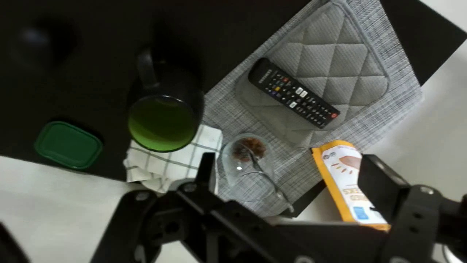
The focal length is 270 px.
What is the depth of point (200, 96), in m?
0.364
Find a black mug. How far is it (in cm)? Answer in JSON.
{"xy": [166, 96], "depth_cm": 30.6}
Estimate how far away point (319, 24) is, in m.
0.372
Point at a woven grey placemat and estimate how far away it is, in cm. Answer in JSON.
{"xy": [297, 175], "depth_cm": 57.5}
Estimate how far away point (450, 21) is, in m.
0.398
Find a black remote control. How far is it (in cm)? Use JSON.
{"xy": [268, 77], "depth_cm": 39.3}
